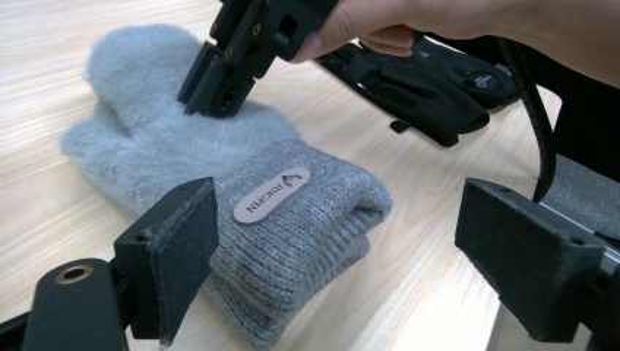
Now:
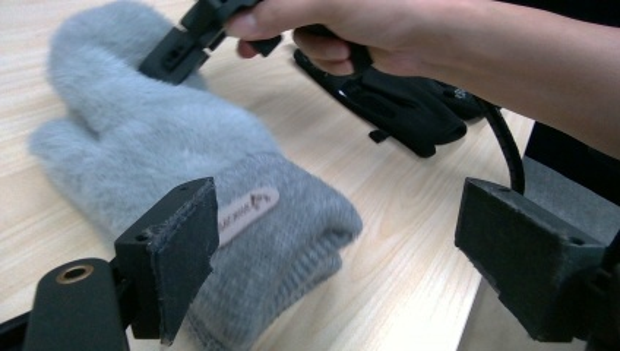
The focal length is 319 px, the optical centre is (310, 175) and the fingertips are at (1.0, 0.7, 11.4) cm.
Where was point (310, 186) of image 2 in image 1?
[339, 165]
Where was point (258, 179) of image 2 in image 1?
[286, 162]
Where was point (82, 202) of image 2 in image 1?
[118, 192]
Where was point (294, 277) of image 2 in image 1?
[328, 254]
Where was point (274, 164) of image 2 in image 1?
[300, 149]
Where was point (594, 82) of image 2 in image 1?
out of view
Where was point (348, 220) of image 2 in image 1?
[379, 196]
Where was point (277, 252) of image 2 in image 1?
[313, 224]
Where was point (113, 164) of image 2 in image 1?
[147, 155]
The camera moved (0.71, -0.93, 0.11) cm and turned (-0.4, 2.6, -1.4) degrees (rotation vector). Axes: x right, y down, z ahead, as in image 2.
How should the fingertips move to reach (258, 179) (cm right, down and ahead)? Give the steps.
Same point in image 1: (286, 162)
Lens distortion: small
Corrected for the turn = (286, 162) rotated by (0.4, -2.6, 1.4) degrees = (272, 159)
Parallax in y = 159 − 179 = -20 px
Pixels from centre = 159 − 175 = -16 px
Depth = (focal length × move down − pixels from centre × move ahead) ÷ parallax = (319 × (-0.93) − (-16) × 0.11) ÷ (-20) = (-296.67 − (-1.76)) ÷ (-20) = -294.91 ÷ (-20) = 14.7 cm
Right of the camera = (x − centre x) × depth ÷ focal length = (258 − 310) × 14.7 ÷ 319 = -2.4 cm
Down from the camera = (y − centre y) × depth ÷ focal length = (179 − 175) × 14.7 ÷ 319 = 0.2 cm
Offset = (right, down, depth) − fingertips = (-2.4, 0.2, 14.7) − (1.0, 0.7, 11.4) = (-3.4, -0.5, 3.3) cm
Would the fingertips close on that exact spot? no
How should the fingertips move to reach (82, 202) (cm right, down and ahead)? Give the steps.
Same point in image 1: (118, 192)
Lens distortion: small
Corrected for the turn = (118, 192) rotated by (0.4, -2.6, 1.4) degrees = (97, 185)
Parallax in y = 185 − 202 = -17 px
Pixels from centre = 185 − 175 = 10 px
Depth = (focal length × move down − pixels from centre × move ahead) ÷ parallax = (319 × (-0.93) − 10 × 0.11) ÷ (-17) = (-296.67 − 1.1) ÷ (-17) = -297.77 ÷ (-17) = 17.5 cm
Right of the camera ≈ -12.7 cm
Down from the camera ≈ 1.5 cm
Offset = (right, down, depth) − fingertips = (-12.7, 1.5, 17.5) − (1.0, 0.7, 11.4) = (-13.7, 0.8, 6.1) cm
Would the fingertips close on that exact spot? no
